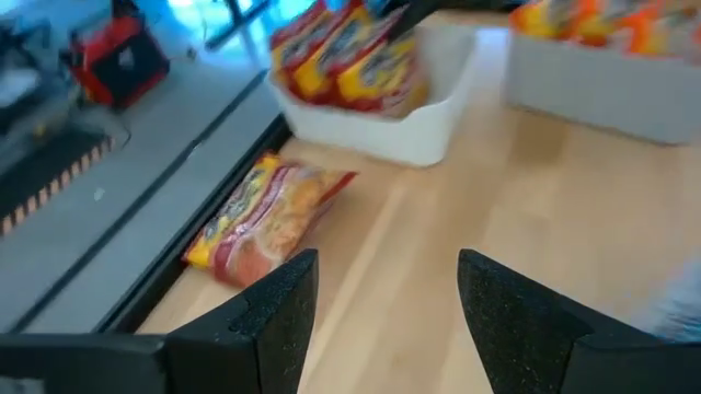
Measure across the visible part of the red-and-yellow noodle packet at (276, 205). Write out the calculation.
True size: about 12.7 cm
Edges: (217, 277), (309, 166)
Size in the image = sqrt((309 - 217)^2 + (277 - 166)^2) = 144 px
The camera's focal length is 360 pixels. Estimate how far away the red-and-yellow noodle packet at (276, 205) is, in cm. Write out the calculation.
Distance = focal length * true size / size in the image = 360 * 12.7 / 144 = 31.8 cm
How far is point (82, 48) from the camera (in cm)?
198.9
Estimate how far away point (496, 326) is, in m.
0.081
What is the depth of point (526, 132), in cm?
37.0
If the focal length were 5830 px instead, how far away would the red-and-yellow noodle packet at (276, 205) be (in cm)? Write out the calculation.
Distance = focal length * true size / size in the image = 5830 * 12.7 / 144 = 514.2 cm
